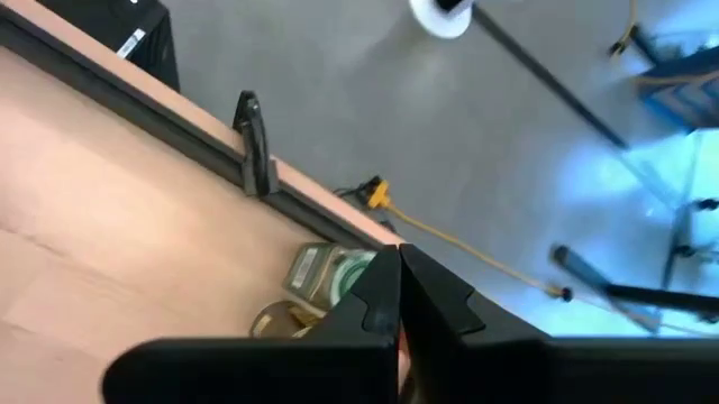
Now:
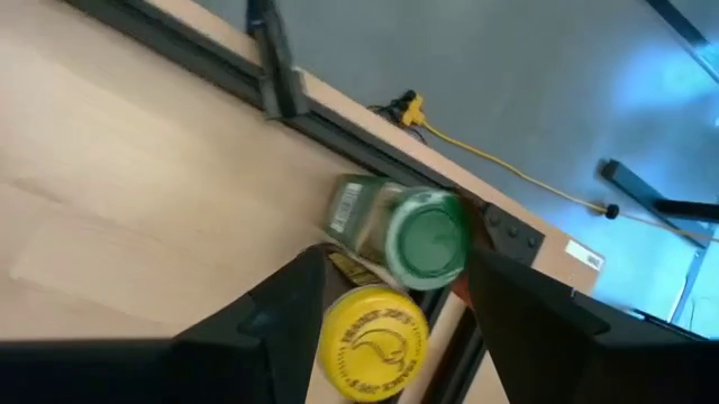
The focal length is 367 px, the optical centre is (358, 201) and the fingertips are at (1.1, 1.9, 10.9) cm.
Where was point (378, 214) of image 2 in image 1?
[327, 271]
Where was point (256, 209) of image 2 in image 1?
[228, 268]
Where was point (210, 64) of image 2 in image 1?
[203, 151]
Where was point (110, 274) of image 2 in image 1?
[92, 321]
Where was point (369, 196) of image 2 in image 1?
[322, 258]
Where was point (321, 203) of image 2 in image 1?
[286, 266]
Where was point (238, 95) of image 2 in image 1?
[224, 176]
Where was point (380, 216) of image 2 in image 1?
[328, 272]
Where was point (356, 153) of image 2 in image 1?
[317, 225]
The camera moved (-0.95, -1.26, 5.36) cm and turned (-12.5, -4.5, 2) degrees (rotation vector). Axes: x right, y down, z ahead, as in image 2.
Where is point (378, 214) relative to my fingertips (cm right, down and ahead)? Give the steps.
In image 1: (327, 271)
Lens distortion: small
Corrected for the turn = (327, 271) rotated by (12.5, 4.5, -2) degrees = (357, 190)
Shift in y = 190 − 214 = -24 px
Pixels from centre = 190 − 201 = -11 px
Depth = (focal length × move down − pixels from centre × move ahead) / shift = (367 × (-1.26) − (-11) × 5.36) / (-24) = (-462.42 − (-58.96)) / (-24) = -403.46 / (-24) = 16.8 cm
Right of the camera = (x − centre x) × depth / focal length = (378 − 358) × 16.8 / 367 = 0.9 cm
Down from the camera = (y − centre y) × depth / focal length = (214 − 201) × 16.8 / 367 = 0.6 cm
From the fingertips = (right, down, depth) − fingertips = (0.9, 0.6, 16.8) − (1.1, 1.9, 10.9) = (-0.2, -1.3, 5.9) cm
Is that point where the fingertips would close? no
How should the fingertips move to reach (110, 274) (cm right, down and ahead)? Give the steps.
In image 1: (92, 321)
Lens distortion: small
Corrected for the turn = (92, 321) rotated by (12.5, 4.5, -2) degrees = (147, 241)
Shift in x = 147 − 110 = 37 px
Pixels from centre = 147 − 358 = -211 px
Depth = (focal length × move right − pixels from centre × move ahead) / shift = (367 × (-0.95) − (-211) × 5.36) / 37 = (-348.65 − (-1130.96)) / 37 = 782.31 / 37 = 21.1 cm
Right of the camera = (x − centre x) × depth / focal length = (110 − 358) × 21.1 / 367 = -14.3 cm
Down from the camera = (y − centre y) × depth / focal length = (274 − 201) × 21.1 / 367 = 4.2 cm
From the fingertips = (right, down, depth) − fingertips = (-14.3, 4.2, 21.1) − (1.1, 1.9, 10.9) = (-15.4, 2.3, 10.2) cm
Is that point where the fingertips would close? no
